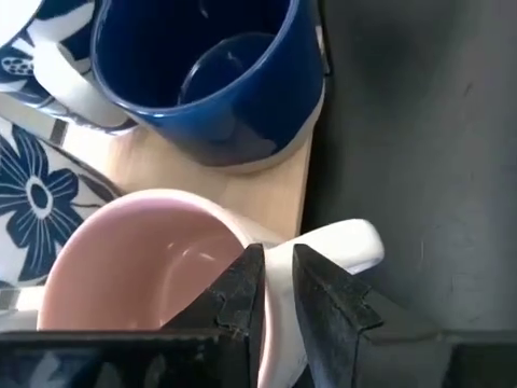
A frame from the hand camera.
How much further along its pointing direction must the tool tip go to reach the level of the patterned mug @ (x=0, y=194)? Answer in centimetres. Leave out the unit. 3.3
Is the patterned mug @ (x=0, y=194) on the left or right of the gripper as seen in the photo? left
